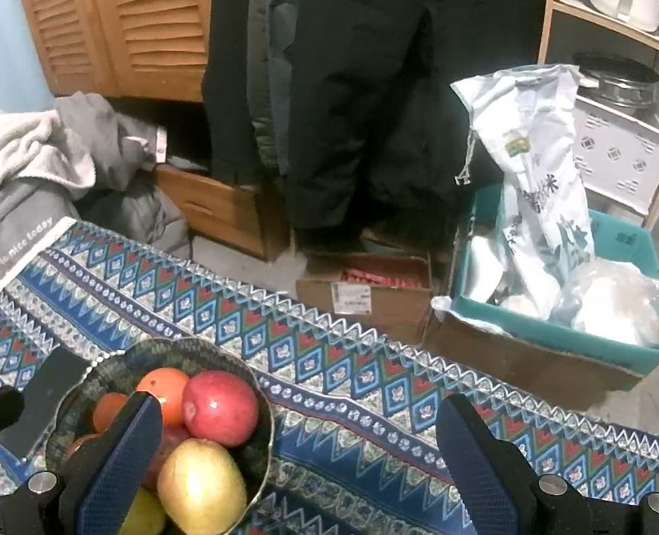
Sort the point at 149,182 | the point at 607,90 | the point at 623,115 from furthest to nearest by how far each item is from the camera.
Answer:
the point at 149,182 > the point at 607,90 > the point at 623,115

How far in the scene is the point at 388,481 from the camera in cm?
33.9

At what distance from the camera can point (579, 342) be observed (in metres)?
0.478

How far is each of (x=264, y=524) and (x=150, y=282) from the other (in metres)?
0.345

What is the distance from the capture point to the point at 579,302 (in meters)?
0.511

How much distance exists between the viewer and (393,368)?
0.404m

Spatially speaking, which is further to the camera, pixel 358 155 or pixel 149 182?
pixel 149 182

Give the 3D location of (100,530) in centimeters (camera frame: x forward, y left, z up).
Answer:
(6.2, 4.6, -5.4)

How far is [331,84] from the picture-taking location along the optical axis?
49.1 centimetres

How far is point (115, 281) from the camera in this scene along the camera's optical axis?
0.520 meters

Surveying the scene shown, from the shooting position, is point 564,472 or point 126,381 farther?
point 126,381

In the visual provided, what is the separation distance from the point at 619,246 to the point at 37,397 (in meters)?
0.927

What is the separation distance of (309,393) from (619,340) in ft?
1.375

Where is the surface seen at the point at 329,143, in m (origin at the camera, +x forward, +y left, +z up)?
(0.565, -0.002, 0.174)

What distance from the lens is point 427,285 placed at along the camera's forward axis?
2.660 feet

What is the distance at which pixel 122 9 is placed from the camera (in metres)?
0.673

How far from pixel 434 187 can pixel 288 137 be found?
9.14 inches
